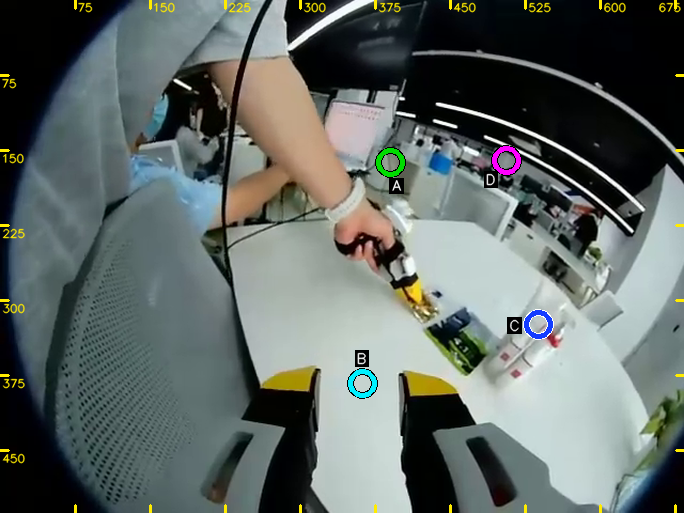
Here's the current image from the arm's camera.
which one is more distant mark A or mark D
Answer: Mark D.
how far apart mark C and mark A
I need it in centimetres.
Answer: Roughly 366.2 cm.
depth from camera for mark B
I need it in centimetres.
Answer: Roughly 26.9 cm.
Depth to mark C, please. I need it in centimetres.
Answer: Roughly 26.2 cm.
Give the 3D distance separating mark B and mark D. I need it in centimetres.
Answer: Roughly 589.7 cm.
